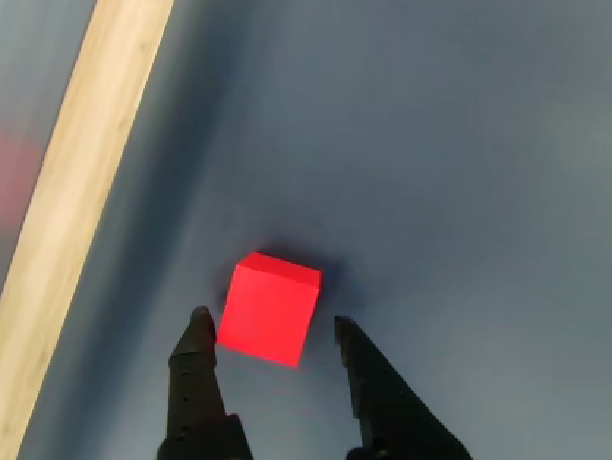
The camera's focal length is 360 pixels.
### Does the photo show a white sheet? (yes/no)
no

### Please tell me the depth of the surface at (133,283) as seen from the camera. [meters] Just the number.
0.164

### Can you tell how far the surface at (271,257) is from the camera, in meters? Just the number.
0.151

